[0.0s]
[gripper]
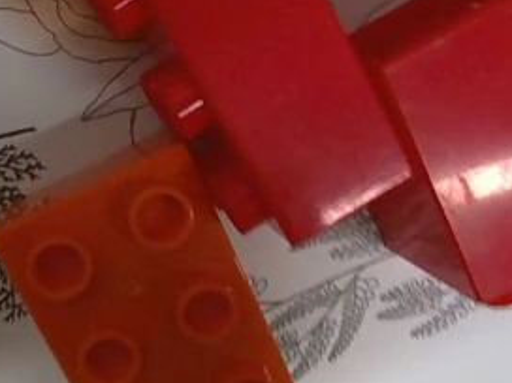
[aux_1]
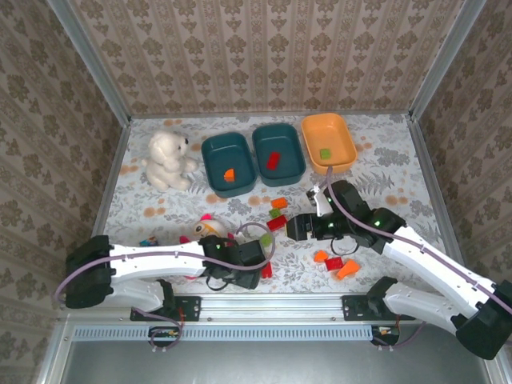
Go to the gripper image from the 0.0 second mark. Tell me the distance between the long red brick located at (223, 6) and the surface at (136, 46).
about 3.3 centimeters
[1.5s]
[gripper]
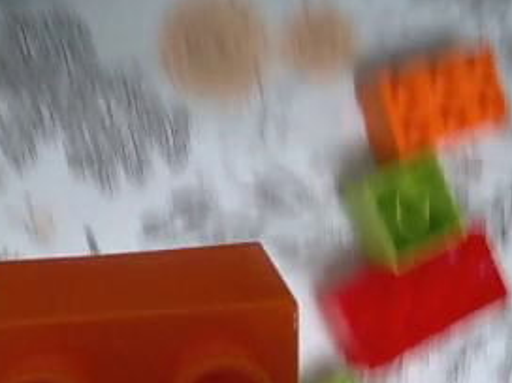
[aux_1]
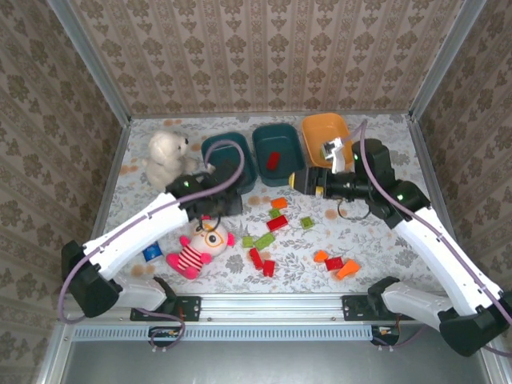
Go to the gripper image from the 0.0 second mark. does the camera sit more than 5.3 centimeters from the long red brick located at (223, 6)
yes
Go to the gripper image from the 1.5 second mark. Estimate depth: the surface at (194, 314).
about 6.6 centimeters
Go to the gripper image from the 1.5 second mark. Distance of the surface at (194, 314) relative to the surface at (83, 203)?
about 20.3 centimeters
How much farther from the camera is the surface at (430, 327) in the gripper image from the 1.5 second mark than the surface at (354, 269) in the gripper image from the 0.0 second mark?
13.9 centimeters
